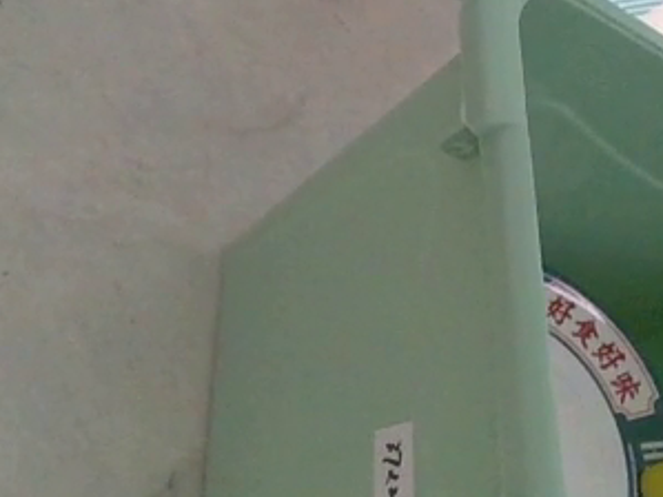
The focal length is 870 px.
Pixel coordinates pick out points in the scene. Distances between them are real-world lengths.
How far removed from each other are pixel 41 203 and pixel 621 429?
280mm

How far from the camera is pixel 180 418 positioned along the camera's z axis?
35.9 cm

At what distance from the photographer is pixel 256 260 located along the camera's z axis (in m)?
0.364

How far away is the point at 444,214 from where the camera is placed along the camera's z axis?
0.252 meters

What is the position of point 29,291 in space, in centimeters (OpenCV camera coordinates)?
(-11.7, 1.6, 33.7)

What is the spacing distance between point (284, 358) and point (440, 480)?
4.10 inches

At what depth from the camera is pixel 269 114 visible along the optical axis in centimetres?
44.6

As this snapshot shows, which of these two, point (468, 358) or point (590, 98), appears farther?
point (590, 98)

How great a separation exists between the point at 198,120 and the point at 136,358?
0.123 m

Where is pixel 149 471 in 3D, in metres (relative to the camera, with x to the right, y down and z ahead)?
(-0.071, 0.086, 0.343)

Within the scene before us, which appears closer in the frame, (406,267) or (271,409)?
(406,267)

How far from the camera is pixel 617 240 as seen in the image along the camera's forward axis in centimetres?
42.2

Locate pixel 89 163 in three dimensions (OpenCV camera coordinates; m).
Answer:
(-0.104, -0.037, 0.372)

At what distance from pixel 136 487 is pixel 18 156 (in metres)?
0.140

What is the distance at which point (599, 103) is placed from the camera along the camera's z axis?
1.081 feet

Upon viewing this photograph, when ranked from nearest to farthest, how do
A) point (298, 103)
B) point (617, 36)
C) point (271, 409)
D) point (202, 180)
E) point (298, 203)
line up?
point (617, 36)
point (271, 409)
point (298, 203)
point (202, 180)
point (298, 103)

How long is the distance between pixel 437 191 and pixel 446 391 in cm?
5.9

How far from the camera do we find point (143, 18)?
0.416 meters

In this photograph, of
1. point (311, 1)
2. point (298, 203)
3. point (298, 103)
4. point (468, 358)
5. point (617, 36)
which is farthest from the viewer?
point (311, 1)

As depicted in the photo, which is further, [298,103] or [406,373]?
[298,103]

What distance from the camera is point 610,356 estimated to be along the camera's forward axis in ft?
1.371

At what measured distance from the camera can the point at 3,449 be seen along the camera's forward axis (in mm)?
312
